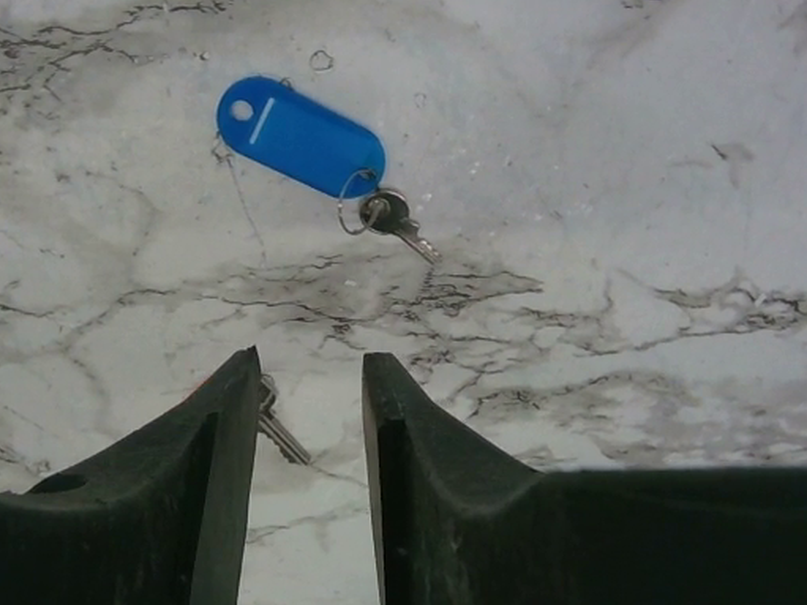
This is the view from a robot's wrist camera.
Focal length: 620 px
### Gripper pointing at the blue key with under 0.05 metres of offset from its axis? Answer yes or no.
Yes

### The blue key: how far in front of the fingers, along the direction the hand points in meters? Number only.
0.059

